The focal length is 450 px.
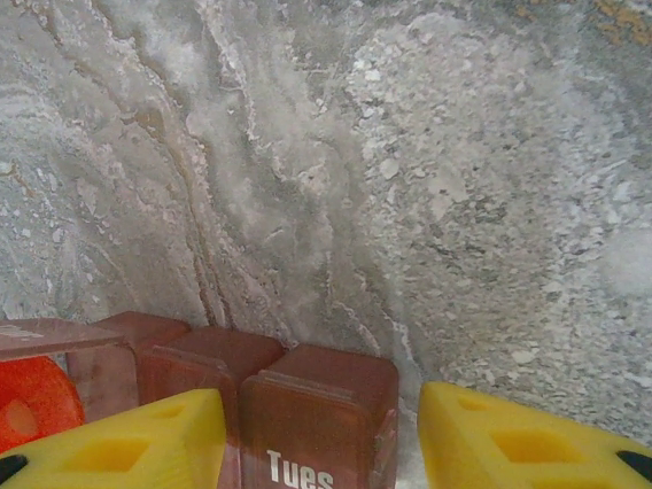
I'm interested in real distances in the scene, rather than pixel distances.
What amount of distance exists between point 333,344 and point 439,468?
35mm

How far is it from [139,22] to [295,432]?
0.106 m

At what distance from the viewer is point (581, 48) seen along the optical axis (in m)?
0.076

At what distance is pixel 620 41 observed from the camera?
0.073m

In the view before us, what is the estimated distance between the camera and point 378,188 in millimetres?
95

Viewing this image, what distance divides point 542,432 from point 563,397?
0.77 inches

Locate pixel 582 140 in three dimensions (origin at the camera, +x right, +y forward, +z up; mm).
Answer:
(45, 78, 18)

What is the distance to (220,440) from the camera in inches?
3.63

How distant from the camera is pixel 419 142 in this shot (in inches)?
3.53

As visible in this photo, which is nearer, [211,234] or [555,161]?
[555,161]

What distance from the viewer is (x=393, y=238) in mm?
95

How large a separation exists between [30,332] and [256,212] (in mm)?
60

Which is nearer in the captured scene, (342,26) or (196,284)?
(342,26)

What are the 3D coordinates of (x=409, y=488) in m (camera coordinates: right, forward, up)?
(0.019, 0.105, -0.057)

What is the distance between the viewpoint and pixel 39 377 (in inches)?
4.09

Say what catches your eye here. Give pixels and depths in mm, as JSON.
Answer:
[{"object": "containers", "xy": [315, 421], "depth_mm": 85}]

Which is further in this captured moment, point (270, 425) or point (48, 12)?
point (48, 12)

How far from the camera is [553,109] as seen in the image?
79 millimetres
